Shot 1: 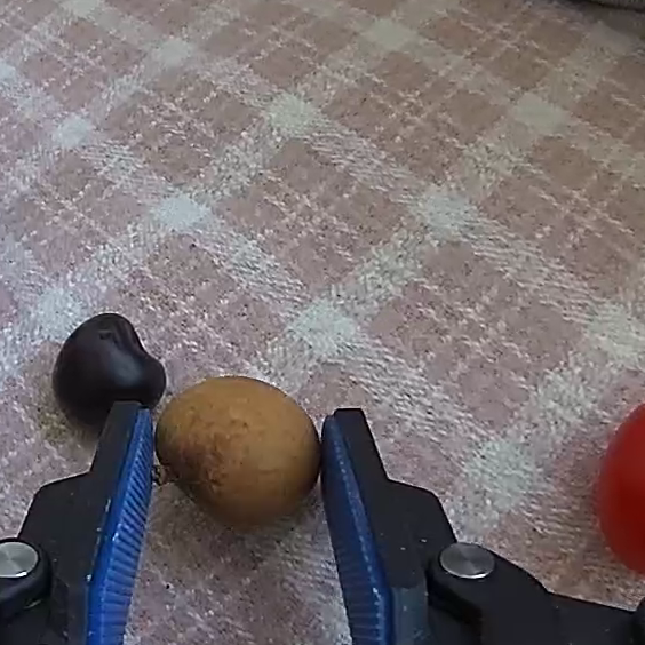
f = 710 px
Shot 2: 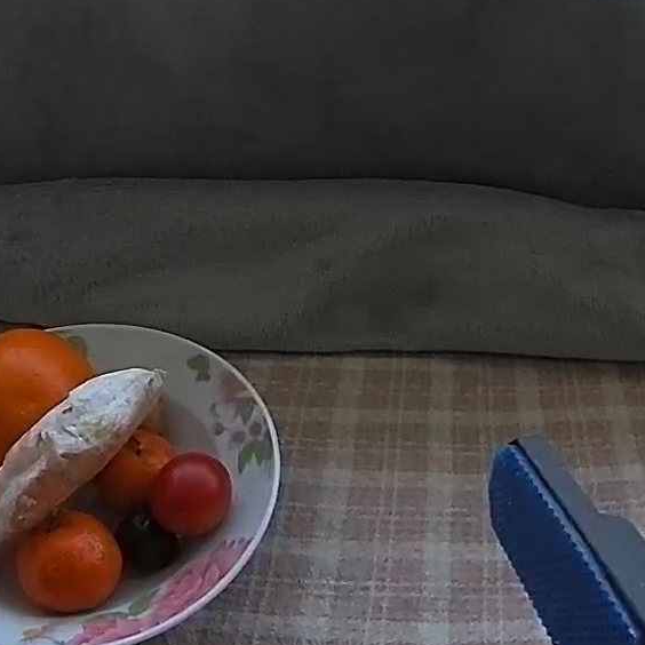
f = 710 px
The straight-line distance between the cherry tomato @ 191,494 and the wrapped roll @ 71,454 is 1.9 inches.
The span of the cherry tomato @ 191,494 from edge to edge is 1.2 inches.
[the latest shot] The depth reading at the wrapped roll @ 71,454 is 9.6 inches.
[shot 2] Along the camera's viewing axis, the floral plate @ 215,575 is 9.2 inches out.
